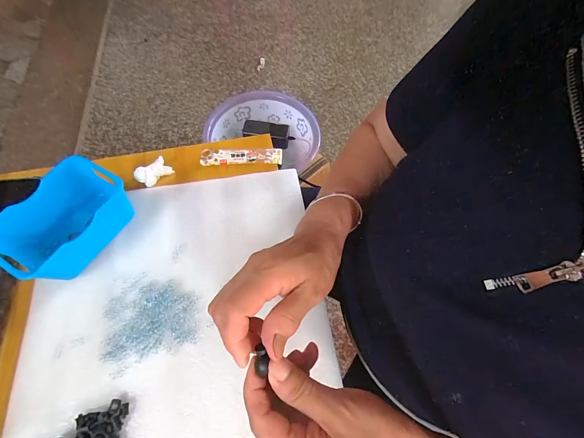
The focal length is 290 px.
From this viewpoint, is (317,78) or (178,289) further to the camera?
(317,78)

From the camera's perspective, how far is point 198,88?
1.21 metres

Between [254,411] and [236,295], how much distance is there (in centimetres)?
7.6

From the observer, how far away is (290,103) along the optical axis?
31.37 inches

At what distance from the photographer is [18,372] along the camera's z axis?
334 mm

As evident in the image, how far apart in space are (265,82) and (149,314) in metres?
1.14

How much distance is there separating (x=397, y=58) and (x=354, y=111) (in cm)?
47.8

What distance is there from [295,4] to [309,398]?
68.53 inches

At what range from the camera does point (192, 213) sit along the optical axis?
42.5cm

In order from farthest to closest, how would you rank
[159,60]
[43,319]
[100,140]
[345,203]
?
[159,60]
[100,140]
[43,319]
[345,203]

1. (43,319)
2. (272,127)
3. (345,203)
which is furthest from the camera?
(272,127)

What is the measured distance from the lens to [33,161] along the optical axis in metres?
1.05

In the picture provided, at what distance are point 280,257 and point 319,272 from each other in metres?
0.04

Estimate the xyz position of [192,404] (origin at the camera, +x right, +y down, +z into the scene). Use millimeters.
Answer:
(-113, 210, 325)

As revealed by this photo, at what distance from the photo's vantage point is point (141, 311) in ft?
1.19

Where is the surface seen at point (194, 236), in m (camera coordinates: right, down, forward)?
(-0.140, 0.024, 0.413)

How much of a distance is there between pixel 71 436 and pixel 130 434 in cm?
6.2

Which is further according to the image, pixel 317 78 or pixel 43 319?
pixel 317 78

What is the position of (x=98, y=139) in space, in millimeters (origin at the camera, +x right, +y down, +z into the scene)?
(-743, -305, 1103)

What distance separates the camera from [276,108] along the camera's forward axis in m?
0.83

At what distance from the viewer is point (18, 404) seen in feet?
1.06

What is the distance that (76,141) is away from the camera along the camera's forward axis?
1075 mm

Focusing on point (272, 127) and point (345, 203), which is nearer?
point (345, 203)
